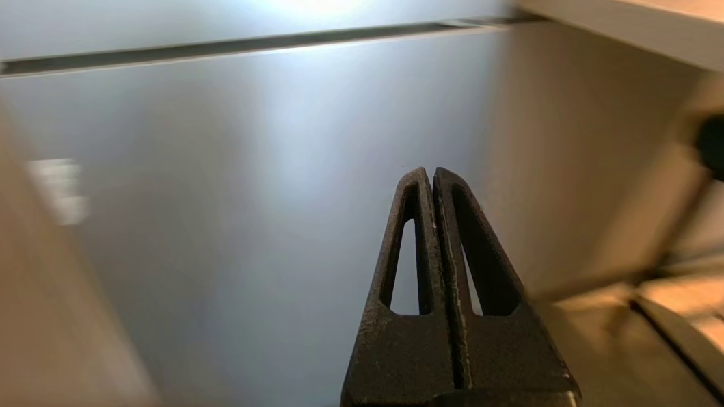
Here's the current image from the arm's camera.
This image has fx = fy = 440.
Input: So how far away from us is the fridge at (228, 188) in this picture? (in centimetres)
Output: Close to 63.6 centimetres.
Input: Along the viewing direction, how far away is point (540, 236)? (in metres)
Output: It's about 1.004 metres away.
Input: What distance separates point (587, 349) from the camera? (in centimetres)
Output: 109.2 centimetres from the camera.
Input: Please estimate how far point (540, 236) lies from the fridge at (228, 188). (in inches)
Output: About 28.0 inches.
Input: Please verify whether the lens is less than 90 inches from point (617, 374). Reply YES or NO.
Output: YES
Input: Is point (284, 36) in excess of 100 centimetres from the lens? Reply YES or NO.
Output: NO
